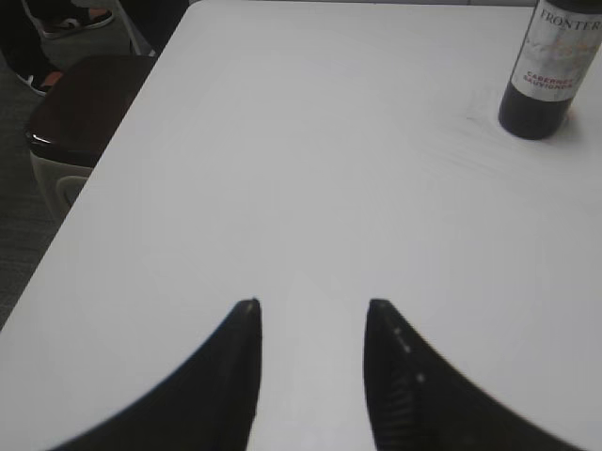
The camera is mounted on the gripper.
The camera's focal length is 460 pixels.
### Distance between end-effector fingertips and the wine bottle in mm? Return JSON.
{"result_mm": 366}

